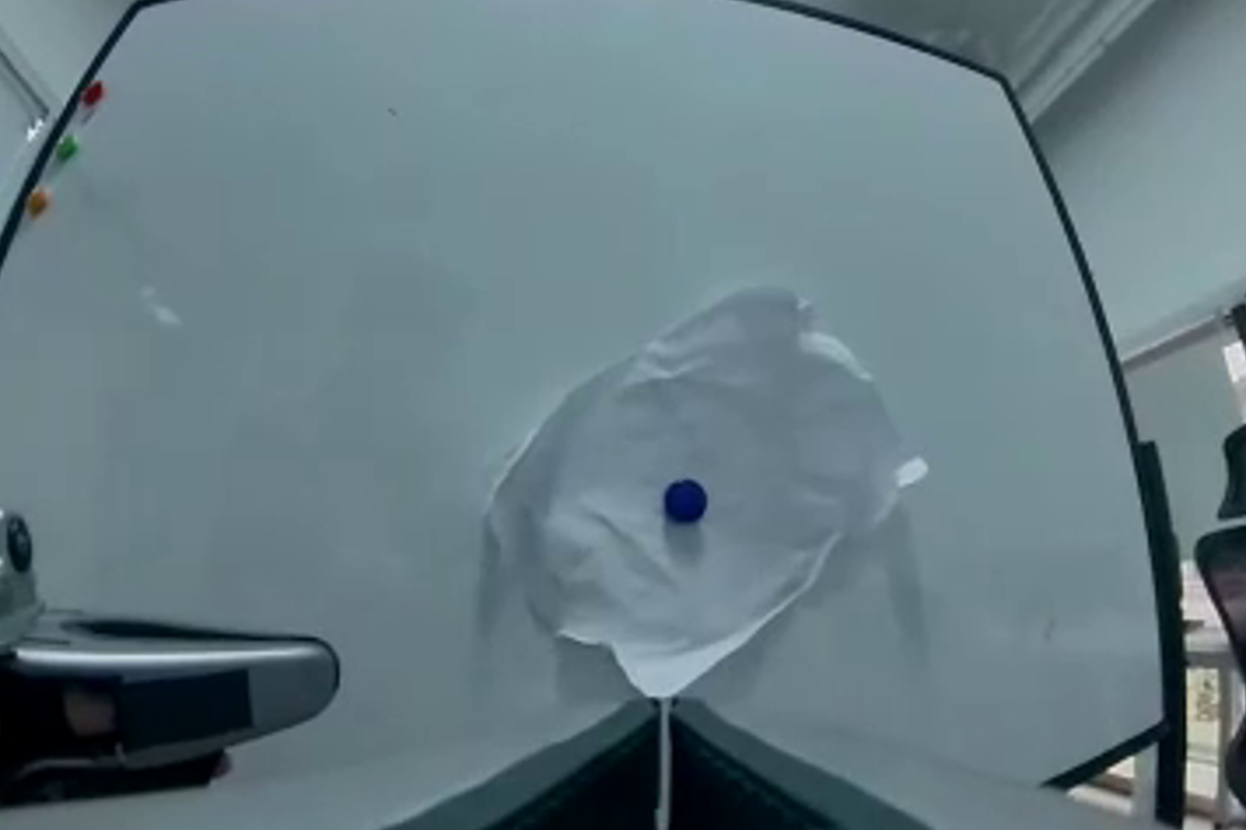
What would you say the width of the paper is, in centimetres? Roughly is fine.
21 cm
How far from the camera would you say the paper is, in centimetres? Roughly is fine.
38 cm
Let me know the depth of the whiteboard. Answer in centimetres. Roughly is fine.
36 cm
